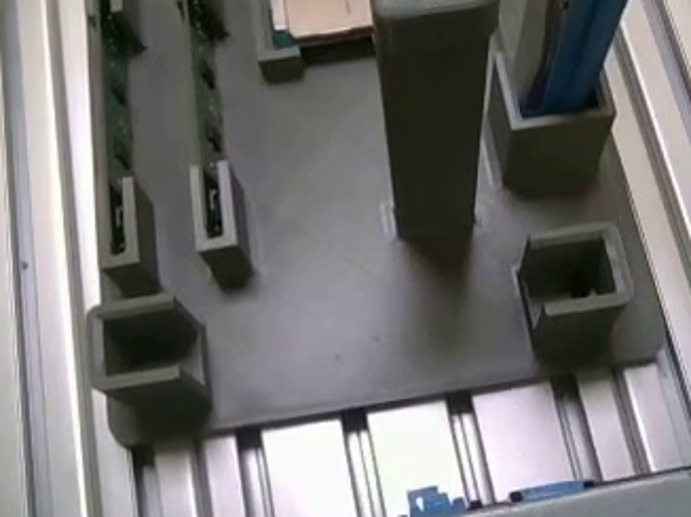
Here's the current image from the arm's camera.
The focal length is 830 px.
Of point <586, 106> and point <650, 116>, point <586, 106> is higher.
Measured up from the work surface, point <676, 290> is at 0mm.
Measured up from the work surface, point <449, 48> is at 126mm.
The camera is 300mm above the work surface.
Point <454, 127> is 83mm above the work surface.
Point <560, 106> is 45mm above the work surface.
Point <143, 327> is 32mm above the work surface.
